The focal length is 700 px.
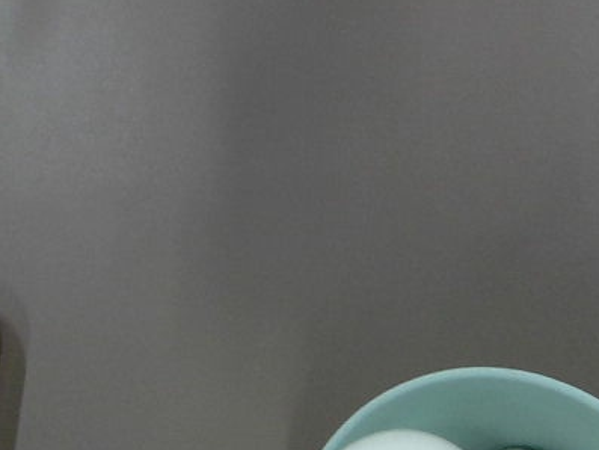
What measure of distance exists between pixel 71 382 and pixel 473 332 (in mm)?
201

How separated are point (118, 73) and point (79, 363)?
159 millimetres

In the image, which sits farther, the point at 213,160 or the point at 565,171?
the point at 213,160

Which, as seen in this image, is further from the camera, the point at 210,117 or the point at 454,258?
the point at 210,117

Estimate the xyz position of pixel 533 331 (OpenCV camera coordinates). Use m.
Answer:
(0.093, 0.042, 0.272)

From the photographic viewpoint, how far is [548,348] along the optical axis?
268 millimetres

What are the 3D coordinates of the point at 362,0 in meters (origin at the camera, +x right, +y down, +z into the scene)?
(0.031, -0.110, 0.344)

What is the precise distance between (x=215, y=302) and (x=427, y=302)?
0.103 metres

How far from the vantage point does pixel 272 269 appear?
0.325 meters

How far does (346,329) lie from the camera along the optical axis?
0.994ft

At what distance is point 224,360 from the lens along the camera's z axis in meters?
0.322

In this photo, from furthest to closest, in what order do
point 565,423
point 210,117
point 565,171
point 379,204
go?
1. point 210,117
2. point 379,204
3. point 565,171
4. point 565,423

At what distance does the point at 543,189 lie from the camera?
285 millimetres

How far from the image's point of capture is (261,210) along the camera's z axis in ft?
1.102

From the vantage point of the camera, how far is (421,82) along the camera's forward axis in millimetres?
320

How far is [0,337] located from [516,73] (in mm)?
294

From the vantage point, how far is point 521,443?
24.3 cm

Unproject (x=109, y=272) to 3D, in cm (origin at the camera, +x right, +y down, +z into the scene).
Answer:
(-9.7, 2.4, 36.1)

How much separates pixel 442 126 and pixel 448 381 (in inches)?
5.05

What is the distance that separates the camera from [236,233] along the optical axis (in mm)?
338

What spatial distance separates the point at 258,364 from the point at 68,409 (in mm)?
106

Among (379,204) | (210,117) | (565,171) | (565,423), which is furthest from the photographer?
(210,117)

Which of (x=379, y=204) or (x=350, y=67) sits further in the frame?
(x=350, y=67)
